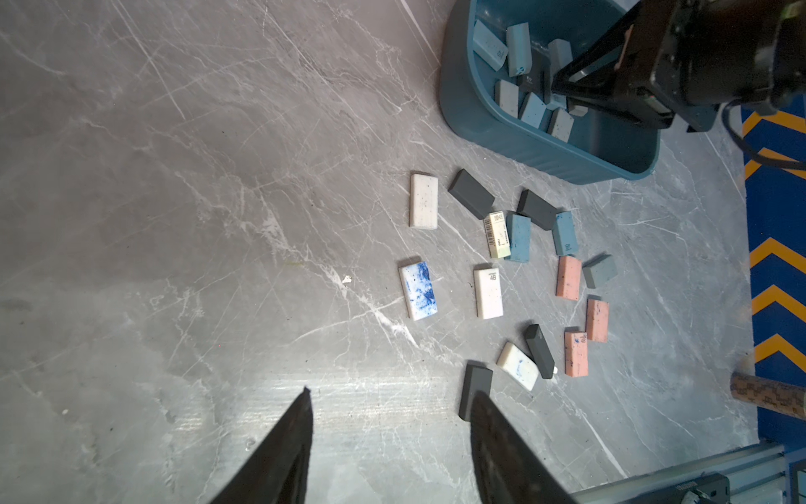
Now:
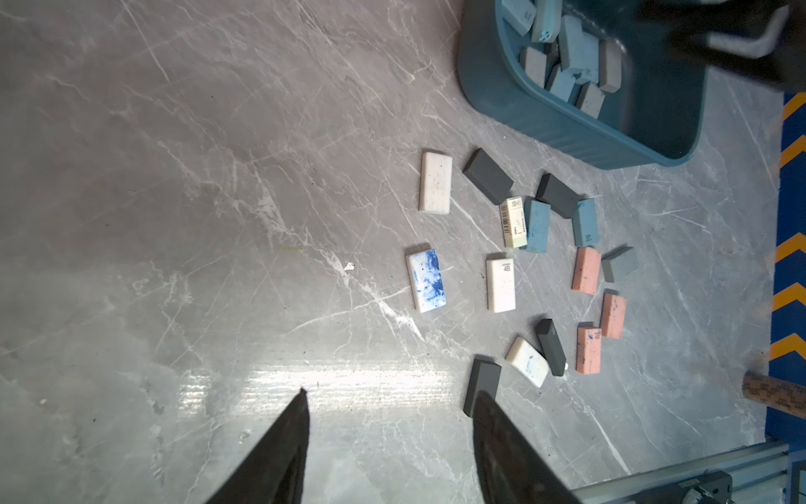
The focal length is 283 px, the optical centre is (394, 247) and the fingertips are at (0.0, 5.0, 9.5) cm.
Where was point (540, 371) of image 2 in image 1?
[531, 374]
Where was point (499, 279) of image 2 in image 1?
[486, 288]
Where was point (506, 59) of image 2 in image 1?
[479, 92]
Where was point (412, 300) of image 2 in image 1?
[406, 309]
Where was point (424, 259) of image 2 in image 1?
[415, 270]
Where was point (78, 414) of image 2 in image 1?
[96, 424]
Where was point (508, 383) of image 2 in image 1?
[500, 387]
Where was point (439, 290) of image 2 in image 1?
[430, 299]
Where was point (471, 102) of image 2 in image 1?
[453, 128]
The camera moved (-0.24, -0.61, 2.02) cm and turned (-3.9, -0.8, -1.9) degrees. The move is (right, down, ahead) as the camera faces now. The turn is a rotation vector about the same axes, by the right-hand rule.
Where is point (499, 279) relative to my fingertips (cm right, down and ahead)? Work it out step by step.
Same point in image 1: (486, 288)
Lens distortion: small
Corrected for the turn = (486, 288) rotated by (3.9, 0.8, 1.9) degrees = (489, 272)
Shift in x = 489 − 499 = -10 px
Pixels from centre = 489 − 394 = 95 px
Depth = (focal length × move right − pixels from centre × move ahead) ÷ shift = (283 × (-0.24) − 95 × 2.02) ÷ (-10) = (-67.92 − 191.9) ÷ (-10) = -259.82 ÷ (-10) = 26.0 cm
Right of the camera = (x − centre x) × depth ÷ focal length = (499 − 394) × 26.0 ÷ 283 = 9.6 cm
Down from the camera = (y − centre y) × depth ÷ focal length = (279 − 247) × 26.0 ÷ 283 = 2.9 cm
From the fingertips = (right, down, depth) − fingertips = (9.6, 2.9, 26.0) − (0.0, 5.0, 9.5) = (9.6, -2.1, 16.5) cm
Between the fingers? no
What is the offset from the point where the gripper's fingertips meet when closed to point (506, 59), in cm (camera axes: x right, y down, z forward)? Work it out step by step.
Same point in image 1: (479, 92)
Lens distortion: small, but non-square pixels can throw off triangulation
Estimated depth ≈ 18.3 cm
Right of the camera ≈ 7.3 cm
Down from the camera ≈ -11.4 cm
From the fingertips = (right, down, depth) − fingertips = (7.3, -11.4, 18.3) − (0.0, 5.0, 9.5) = (7.3, -16.4, 8.8) cm
Between the fingers? no
